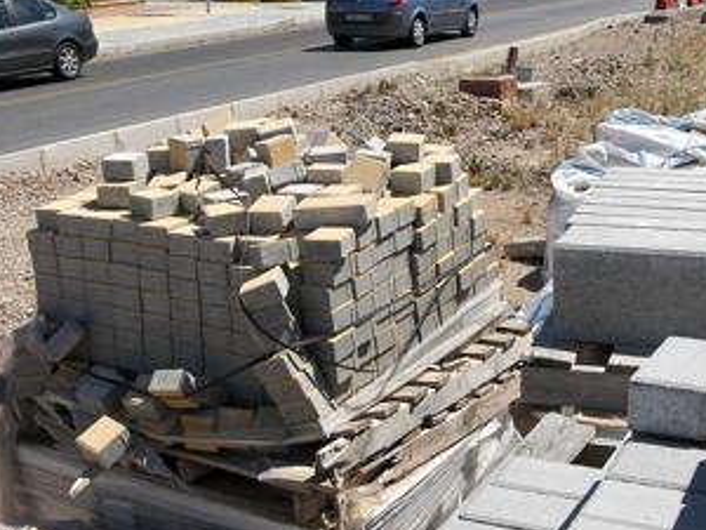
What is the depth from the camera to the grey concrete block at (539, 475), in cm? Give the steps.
Edge pixels: (499, 468), (594, 485)
Physical span across the view ≈ 33.1 cm
Apparent span = √((594 − 499)² + (485 − 468)²) = 97 px
Focal length ≈ 1100 px
Distance = focal length × physical span / apparent span = 1100 × 33.1 / 97 = 375.4 cm
